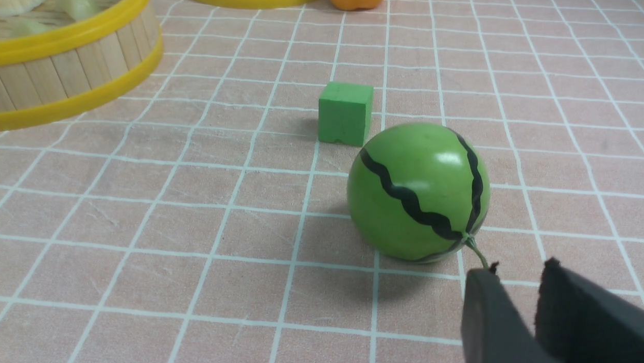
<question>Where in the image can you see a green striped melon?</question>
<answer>[419, 192]</answer>
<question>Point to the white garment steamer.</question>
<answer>can't see any white garment steamer</answer>
